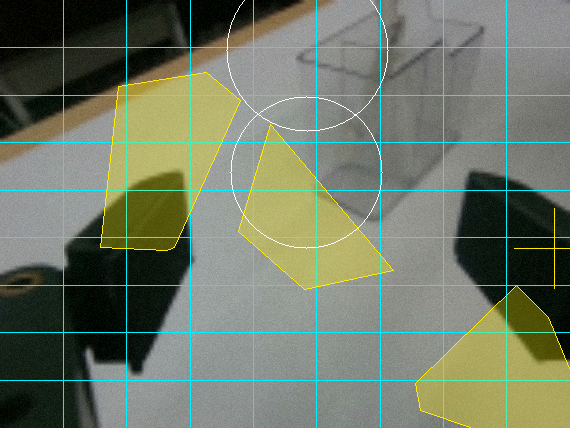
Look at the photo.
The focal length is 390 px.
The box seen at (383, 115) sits 204 mm from the camera.
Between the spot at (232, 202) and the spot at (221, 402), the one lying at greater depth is the spot at (232, 202).
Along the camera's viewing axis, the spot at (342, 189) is 265 mm out.
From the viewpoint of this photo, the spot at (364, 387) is 184 mm away.
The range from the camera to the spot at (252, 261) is 251 mm.
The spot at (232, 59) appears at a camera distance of 497 mm.
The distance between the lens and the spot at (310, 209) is 278 mm.
